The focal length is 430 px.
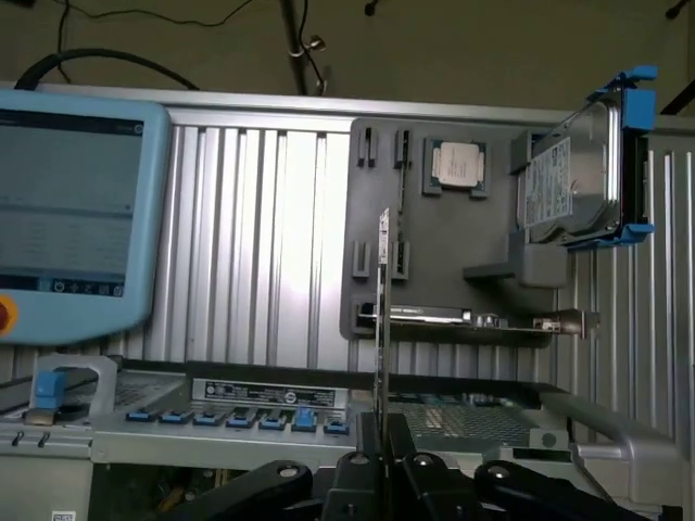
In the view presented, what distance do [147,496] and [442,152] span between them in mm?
385

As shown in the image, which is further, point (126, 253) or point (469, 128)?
point (469, 128)

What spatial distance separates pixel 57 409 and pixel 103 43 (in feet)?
4.643

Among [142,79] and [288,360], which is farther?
[142,79]

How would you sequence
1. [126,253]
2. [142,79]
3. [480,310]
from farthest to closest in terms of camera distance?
[142,79], [480,310], [126,253]

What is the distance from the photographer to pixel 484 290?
41.6 cm

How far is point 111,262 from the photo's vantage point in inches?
14.97

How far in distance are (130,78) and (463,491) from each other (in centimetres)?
150.8

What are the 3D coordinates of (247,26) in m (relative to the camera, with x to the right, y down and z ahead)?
(-0.308, -0.740, 1.312)

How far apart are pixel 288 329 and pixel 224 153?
186 mm

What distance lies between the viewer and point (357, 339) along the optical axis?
0.416 m

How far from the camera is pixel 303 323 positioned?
0.415m

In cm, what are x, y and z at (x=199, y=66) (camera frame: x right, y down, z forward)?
(-45.0, -60.8, 129.5)

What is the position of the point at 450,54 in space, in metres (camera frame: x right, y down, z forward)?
(0.324, -0.661, 1.330)

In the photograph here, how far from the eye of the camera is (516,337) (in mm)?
421

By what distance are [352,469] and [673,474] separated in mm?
250

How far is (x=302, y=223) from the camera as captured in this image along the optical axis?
42.3 centimetres

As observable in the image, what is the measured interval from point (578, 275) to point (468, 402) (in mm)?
177

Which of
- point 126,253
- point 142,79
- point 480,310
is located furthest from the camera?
point 142,79

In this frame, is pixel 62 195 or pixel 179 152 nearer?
pixel 62 195

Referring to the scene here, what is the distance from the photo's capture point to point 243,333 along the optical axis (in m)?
0.411

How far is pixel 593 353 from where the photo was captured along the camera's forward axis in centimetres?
42.3

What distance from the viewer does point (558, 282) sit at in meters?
0.279
